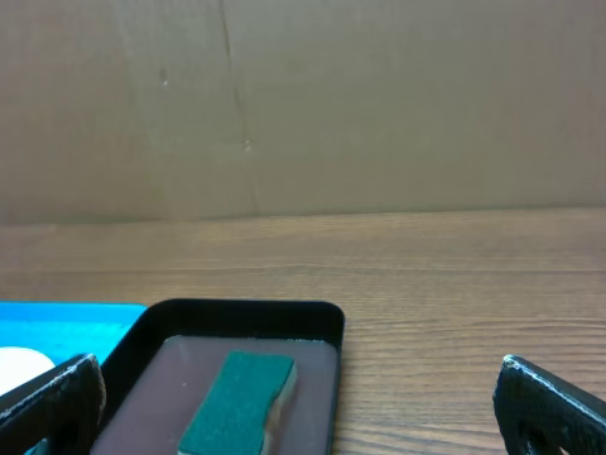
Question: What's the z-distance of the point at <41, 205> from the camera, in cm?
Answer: Maybe 72.1 centimetres.

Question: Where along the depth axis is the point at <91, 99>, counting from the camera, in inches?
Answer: About 23.8 inches from the camera.

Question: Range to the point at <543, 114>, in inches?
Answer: The point at <543, 114> sits about 20.7 inches away.

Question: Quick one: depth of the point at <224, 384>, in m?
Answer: It's 0.300 metres away.

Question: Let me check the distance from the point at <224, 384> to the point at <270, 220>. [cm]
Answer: Best guess: 36.3 centimetres.

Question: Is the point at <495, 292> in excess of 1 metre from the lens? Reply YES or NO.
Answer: NO

